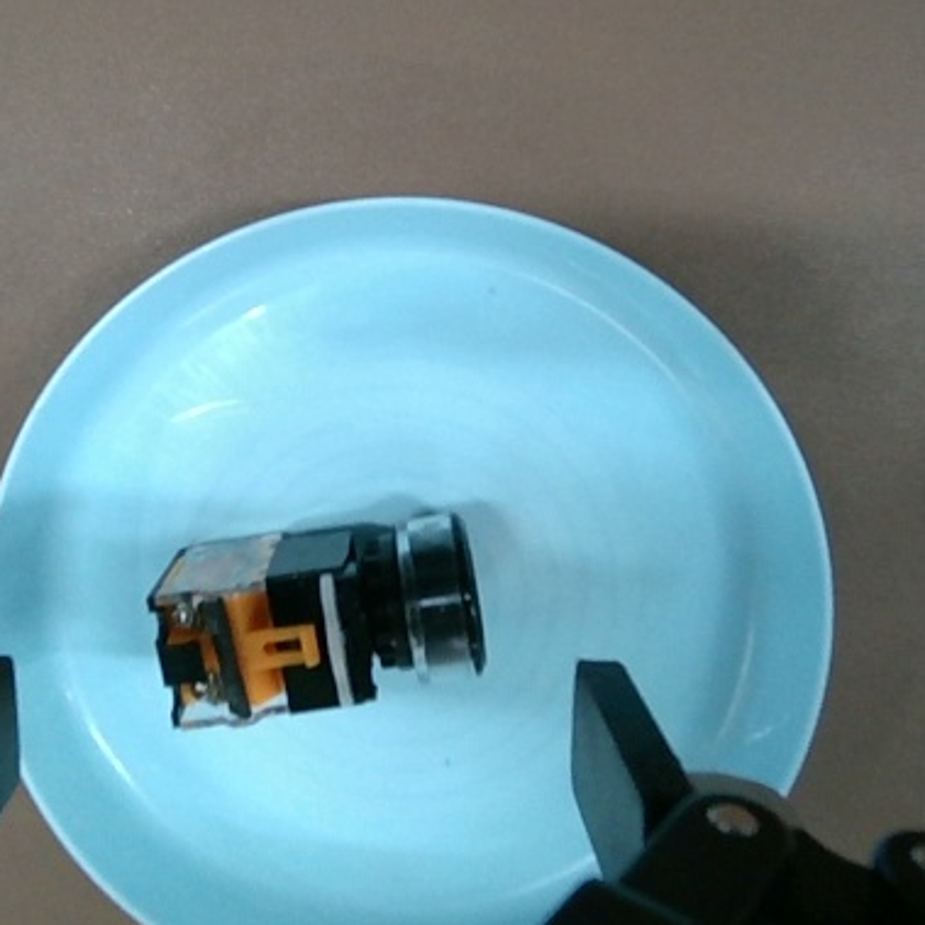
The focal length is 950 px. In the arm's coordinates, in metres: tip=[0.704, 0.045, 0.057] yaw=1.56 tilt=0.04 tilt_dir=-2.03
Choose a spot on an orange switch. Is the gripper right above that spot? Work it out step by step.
Orange switch: pixel (311, 623)
Going straight down, the gripper lands at: (307, 655)
Gap right in the image ~ 0.000 m
Gap up in the image ~ 0.006 m
Image right, in the arm's axes = (cos(yaw), sin(yaw)) = (cos(1.56), sin(1.56)) = (0.011, 1.000)
Image up, in the arm's axes = (-sin(yaw), cos(yaw)) = (-1.000, 0.011)
Move = gap right * image right + gap up * image up = 0.000 * (0.011, 1.000) + 0.006 * (-1.000, 0.011) = (-0.006, 0.000) m
New position = tip + move = (0.704, 0.045) + (-0.006, 0.000) = (0.698, 0.045) m
Length of the move = sqrt((-0.006)**2 + 0.000**2) = 0.006 m
Lined up (within 0.02 m)? 0.006 < 0.02, so yes
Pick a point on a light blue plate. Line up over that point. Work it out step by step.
Light blue plate: pixel (421, 372)
Going straight down, the gripper lands at: (307, 655)
Gap right in the image ~ 0.023 m
Gap up in the image ~ 0.054 m
Image right, in the arm's axes = (cos(yaw), sin(yaw)) = (cos(1.56), sin(1.56)) = (0.011, 1.000)
Image up, in the arm's axes = (-sin(yaw), cos(yaw)) = (-1.000, 0.011)
Move = gap right * image right + gap up * image up = 0.023 * (0.011, 1.000) + 0.054 * (-1.000, 0.011) = (-0.054, 0.024) m
New position = tip + move = (0.704, 0.045) + (-0.054, 0.024) = (0.650, 0.069) m
Length of the move = sqrt((-0.054)**2 + 0.024**2) = 0.059 m
Lined up already (within 0.02 m)? 0.059 >= 0.02, so no
